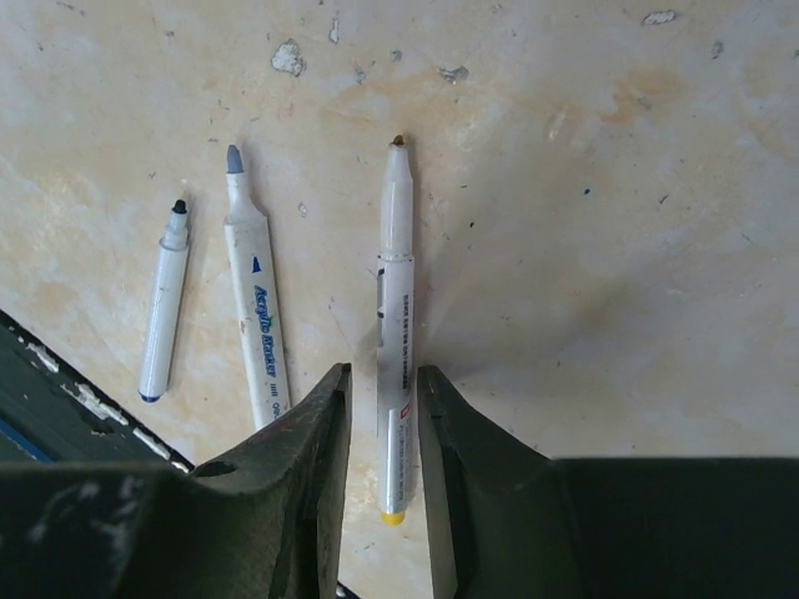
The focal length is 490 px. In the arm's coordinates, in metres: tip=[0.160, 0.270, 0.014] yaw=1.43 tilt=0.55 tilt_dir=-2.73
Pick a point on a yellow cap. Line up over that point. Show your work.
Yellow cap: at (392, 518)
Spot straight below the gripper: (387, 369)
Error right in the picture ≈ 0.002 m
Error up in the picture ≈ -0.060 m
Picture right, in the arm's axes = (cos(yaw), sin(yaw)) = (cos(1.43), sin(1.43)) = (0.140, 0.990)
Picture up, in the arm's axes = (-sin(yaw), cos(yaw)) = (-0.990, 0.140)
Move = error right × picture right + error up × picture up = 0.002 × (0.140, 0.990) + (-0.060) × (-0.990, 0.140) = (0.060, -0.006) m
Target = tip + move = (0.160, 0.270) + (0.060, -0.006) = (0.220, 0.264) m
Distance to move = √(0.060² + (-0.006)²) = 0.060 m
Lined up before moving (within 0.02 m)? 0.060 ≥ 0.02, so no
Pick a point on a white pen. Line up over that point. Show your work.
White pen: at (172, 246)
Spot straight below the gripper: (387, 369)
Error right in the picture ≈ -0.070 m
Error up in the picture ≈ 0.032 m
Picture right, in the arm's axes = (cos(yaw), sin(yaw)) = (cos(1.43), sin(1.43)) = (0.140, 0.990)
Picture up, in the arm's axes = (-sin(yaw), cos(yaw)) = (-0.990, 0.140)
Move = error right × picture right + error up × picture up = -0.070 × (0.140, 0.990) + 0.032 × (-0.990, 0.140) = (-0.041, -0.065) m
Target = tip + move = (0.160, 0.270) + (-0.041, -0.065) = (0.119, 0.205) m
Distance to move = √((-0.041)² + (-0.065)²) = 0.077 m
Lined up before moving (within 0.02 m)? 0.077 ≥ 0.02, so no
